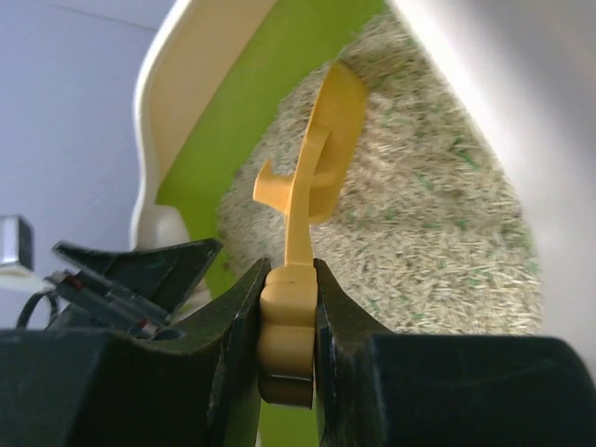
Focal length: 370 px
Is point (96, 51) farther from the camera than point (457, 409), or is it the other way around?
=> point (96, 51)
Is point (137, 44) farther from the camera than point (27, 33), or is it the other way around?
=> point (137, 44)
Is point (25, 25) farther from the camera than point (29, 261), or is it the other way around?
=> point (25, 25)
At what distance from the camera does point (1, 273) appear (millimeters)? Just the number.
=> 269
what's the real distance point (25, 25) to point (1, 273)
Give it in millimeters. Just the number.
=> 624
